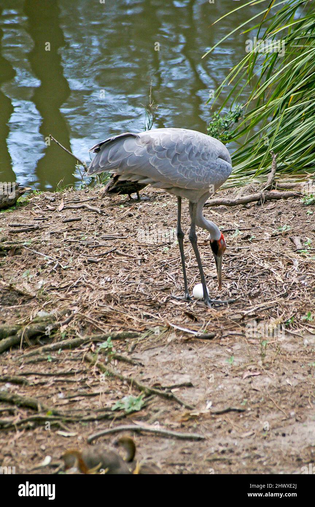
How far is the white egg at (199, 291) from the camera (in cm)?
742.6
